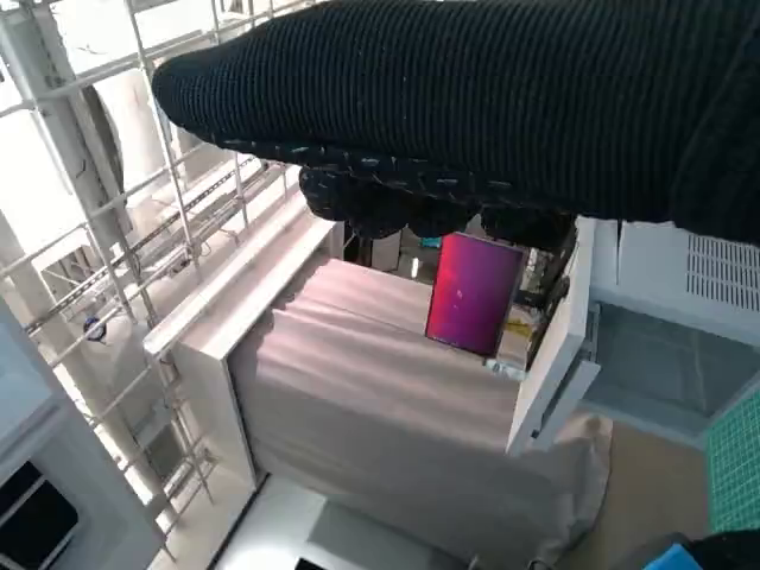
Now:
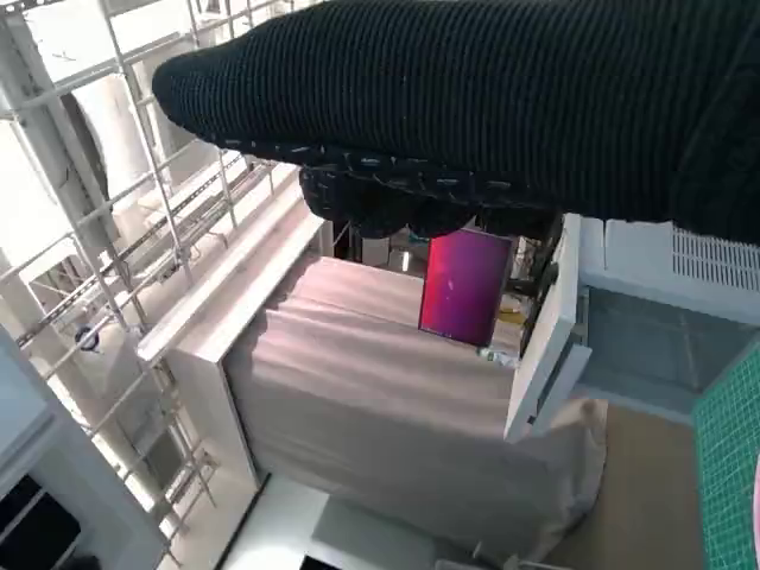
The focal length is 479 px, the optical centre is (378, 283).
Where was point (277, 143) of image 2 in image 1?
on the gripper
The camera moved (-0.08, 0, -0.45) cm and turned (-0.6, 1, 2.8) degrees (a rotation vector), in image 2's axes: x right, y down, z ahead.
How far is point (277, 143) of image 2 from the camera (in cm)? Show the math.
Match in image 1: it moves with the camera, so can't triangulate
Estimated depth ≈ 8.2 cm
